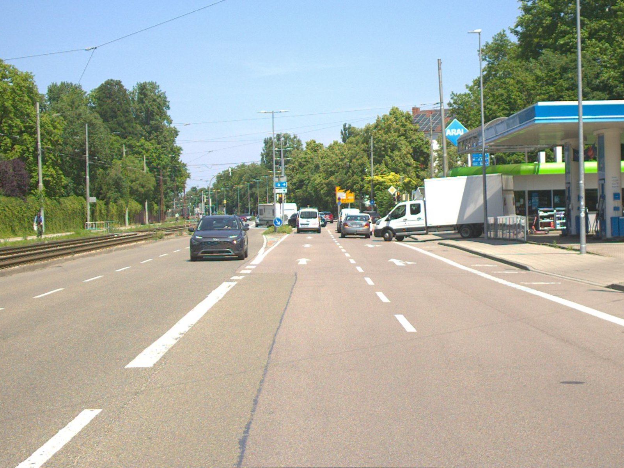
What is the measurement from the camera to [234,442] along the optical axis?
8.59 m

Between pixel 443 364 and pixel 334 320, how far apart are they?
5.44m

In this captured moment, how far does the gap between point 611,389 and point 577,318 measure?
26.3ft

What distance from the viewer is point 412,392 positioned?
11.1 meters

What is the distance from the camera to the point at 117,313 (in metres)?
20.3

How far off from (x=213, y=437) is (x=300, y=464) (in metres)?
1.09

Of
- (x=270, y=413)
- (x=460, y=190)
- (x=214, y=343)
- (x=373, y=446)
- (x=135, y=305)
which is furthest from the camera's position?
(x=460, y=190)

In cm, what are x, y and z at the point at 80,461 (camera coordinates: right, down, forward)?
(-137, 134, 793)

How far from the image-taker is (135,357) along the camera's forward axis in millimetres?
13907

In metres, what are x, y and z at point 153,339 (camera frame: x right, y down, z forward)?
(-1.88, 1.25, 15.94)

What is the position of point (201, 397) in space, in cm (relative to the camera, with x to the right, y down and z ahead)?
(-89, 131, 1079)

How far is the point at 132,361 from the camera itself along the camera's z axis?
13652 mm

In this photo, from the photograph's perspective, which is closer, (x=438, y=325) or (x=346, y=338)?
(x=346, y=338)

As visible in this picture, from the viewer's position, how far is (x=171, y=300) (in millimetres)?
22916

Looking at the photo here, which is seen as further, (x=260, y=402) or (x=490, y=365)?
(x=490, y=365)

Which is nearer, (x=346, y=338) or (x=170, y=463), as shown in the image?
(x=170, y=463)

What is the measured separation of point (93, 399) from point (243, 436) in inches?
88.7

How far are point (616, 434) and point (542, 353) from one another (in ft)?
17.2

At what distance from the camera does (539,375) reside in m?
12.3

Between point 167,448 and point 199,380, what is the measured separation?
354 centimetres

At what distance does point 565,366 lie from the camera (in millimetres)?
13007

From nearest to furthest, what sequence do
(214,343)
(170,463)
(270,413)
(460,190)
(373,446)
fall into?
(170,463), (373,446), (270,413), (214,343), (460,190)

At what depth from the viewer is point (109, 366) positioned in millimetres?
13175
